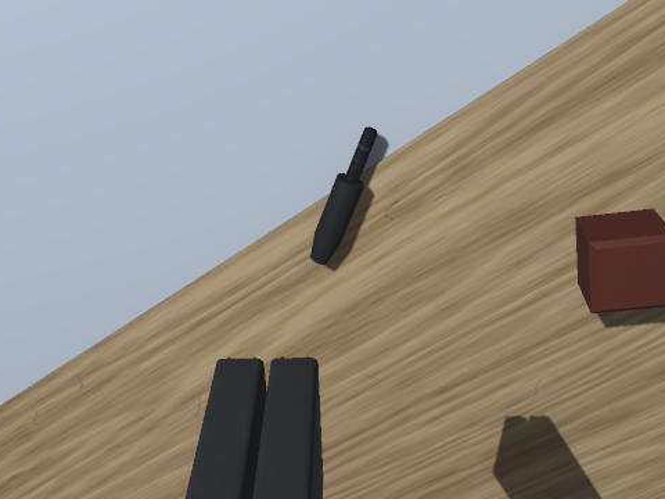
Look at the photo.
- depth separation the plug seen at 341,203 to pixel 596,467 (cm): 3.2
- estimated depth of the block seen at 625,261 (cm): 15.6
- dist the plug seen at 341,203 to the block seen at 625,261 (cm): 6.8
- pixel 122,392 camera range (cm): 21.3
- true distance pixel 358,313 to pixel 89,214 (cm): 7.8
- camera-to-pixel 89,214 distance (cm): 19.1
